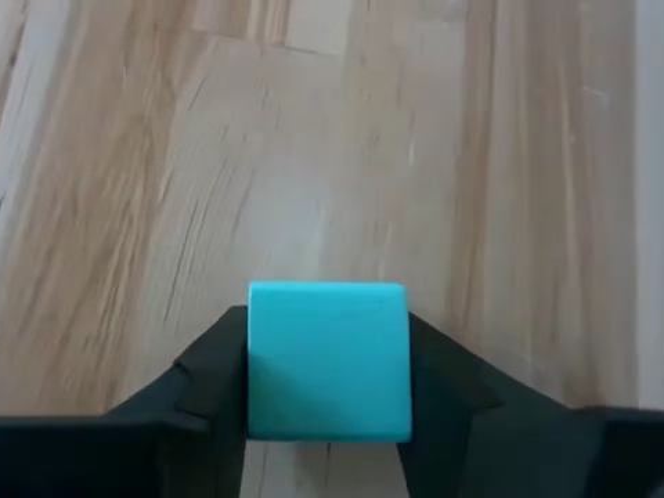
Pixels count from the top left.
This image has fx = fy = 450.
Edge to edge, the small teal block located at (331, 392) spans 3.0 centimeters.
The small teal block located at (331, 392) has a depth from the camera of 8.2 centimeters.
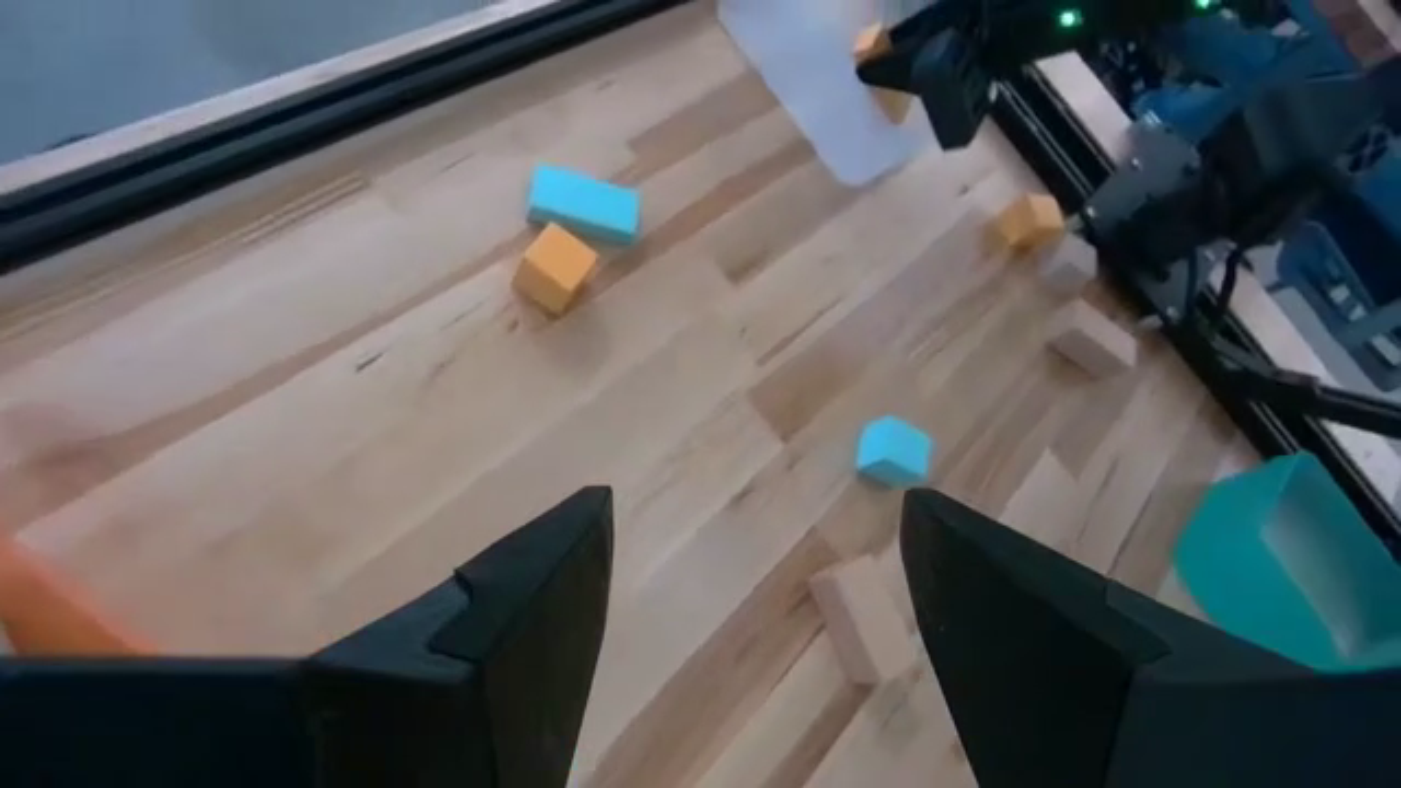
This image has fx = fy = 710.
Edge to edge, the orange block located at (557, 263) spans 3.3 centimeters.
The teal block located at (592, 206) has a depth from the camera of 40.0 centimeters.
